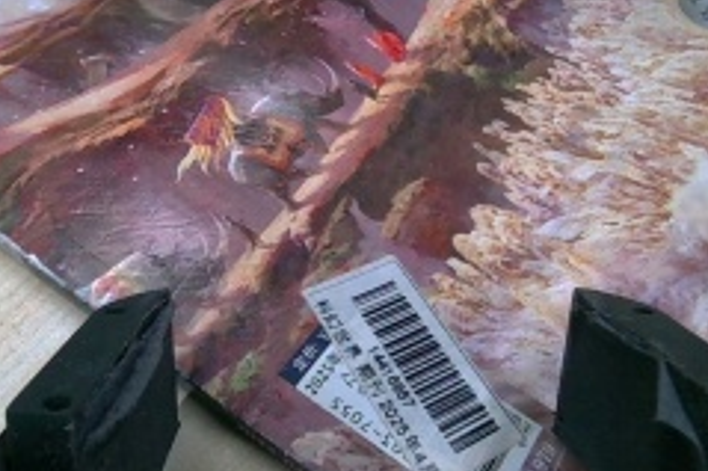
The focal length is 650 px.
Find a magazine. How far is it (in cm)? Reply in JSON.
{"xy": [365, 143], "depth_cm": 13.5}
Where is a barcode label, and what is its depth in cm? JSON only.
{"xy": [439, 413], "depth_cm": 11.0}
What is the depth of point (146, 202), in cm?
12.2
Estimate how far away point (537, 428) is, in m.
0.111
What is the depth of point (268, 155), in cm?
13.1
